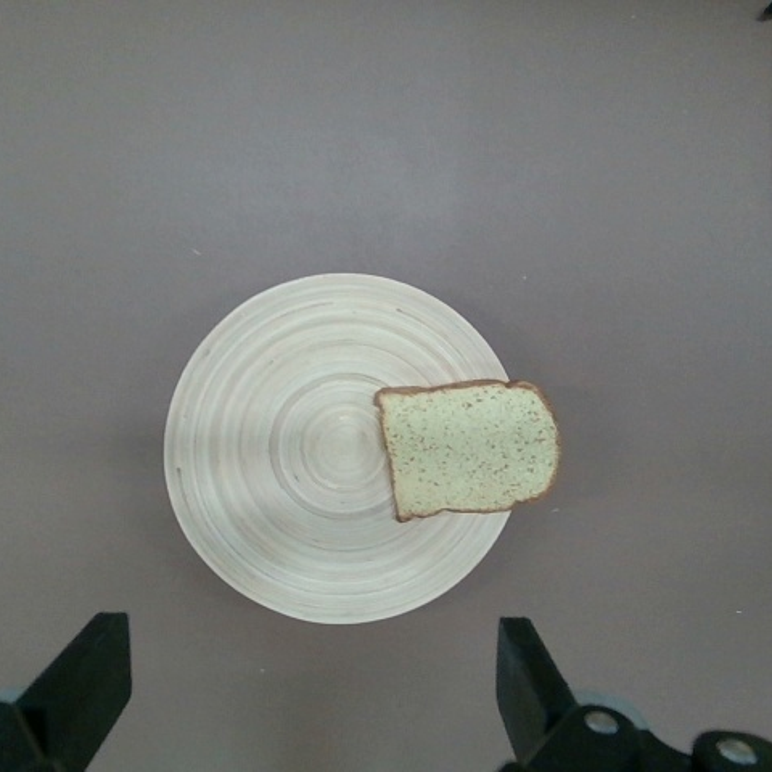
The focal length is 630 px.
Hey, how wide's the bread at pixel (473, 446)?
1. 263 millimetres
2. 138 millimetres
2. 138 millimetres
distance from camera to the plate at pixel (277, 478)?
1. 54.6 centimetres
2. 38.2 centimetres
1. 54.6 centimetres
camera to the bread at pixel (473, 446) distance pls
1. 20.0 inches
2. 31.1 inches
1. 20.0 inches
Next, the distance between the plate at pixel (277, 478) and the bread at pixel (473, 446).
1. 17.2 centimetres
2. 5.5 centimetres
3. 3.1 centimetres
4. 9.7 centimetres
1. 17.2 centimetres
